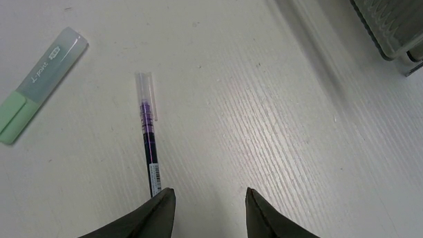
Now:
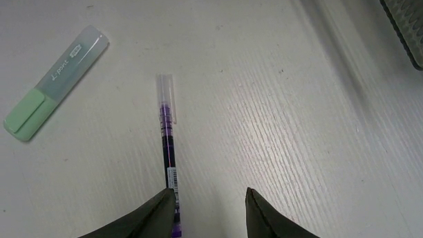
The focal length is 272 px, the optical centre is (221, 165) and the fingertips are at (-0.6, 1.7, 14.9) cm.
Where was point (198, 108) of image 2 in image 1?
[177, 104]
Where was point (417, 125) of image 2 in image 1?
[393, 112]
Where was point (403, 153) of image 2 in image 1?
[381, 141]
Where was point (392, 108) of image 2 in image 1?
[369, 97]
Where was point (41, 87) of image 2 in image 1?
[22, 90]
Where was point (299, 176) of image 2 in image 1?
[279, 166]
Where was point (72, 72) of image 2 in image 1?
[52, 74]
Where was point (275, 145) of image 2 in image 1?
[255, 138]
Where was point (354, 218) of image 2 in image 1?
[335, 206]
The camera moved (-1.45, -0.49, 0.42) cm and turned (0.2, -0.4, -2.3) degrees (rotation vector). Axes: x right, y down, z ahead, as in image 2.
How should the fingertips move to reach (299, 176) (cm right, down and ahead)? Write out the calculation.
Match in image 1: (279, 166)
Lens distortion: small
Corrected for the turn = (279, 166) rotated by (-0.2, 0.4, 2.3) degrees = (281, 169)
Shift in x = 281 - 299 = -18 px
Pixels from centre = 281 - 221 = 60 px
Depth = (focal length * move right - pixels from centre * move ahead) / shift = (272 * (-1.45) - 60 * 0.42) / (-18) = (-394.4 - 25.2) / (-18) = -419.6 / (-18) = 23.3 cm
Right of the camera = (x - centre x) * depth / focal length = (299 - 221) * 23.3 / 272 = 6.7 cm
Down from the camera = (y - centre y) * depth / focal length = (176 - 165) * 23.3 / 272 = 0.9 cm
Offset = (right, down, depth) - fingertips = (6.7, 0.9, 23.3) - (-0.6, 1.7, 14.9) = (7.3, -0.8, 8.4) cm
Between the fingers? no
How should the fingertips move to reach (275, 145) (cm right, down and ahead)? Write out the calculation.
Match in image 1: (255, 138)
Lens distortion: small
Corrected for the turn = (255, 138) rotated by (-0.2, 0.4, 2.3) degrees = (258, 140)
Shift in x = 258 - 275 = -17 px
Pixels from centre = 258 - 221 = 37 px
Depth = (focal length * move right - pixels from centre * move ahead) / shift = (272 * (-1.45) - 37 * 0.42) / (-17) = (-394.4 - 15.54) / (-17) = -409.94 / (-17) = 24.1 cm
Right of the camera = (x - centre x) * depth / focal length = (275 - 221) * 24.1 / 272 = 4.8 cm
Down from the camera = (y - centre y) * depth / focal length = (145 - 165) * 24.1 / 272 = -1.8 cm
Offset = (right, down, depth) - fingertips = (4.8, -1.8, 24.1) - (-0.6, 1.7, 14.9) = (5.4, -3.5, 9.2) cm
Between the fingers? no
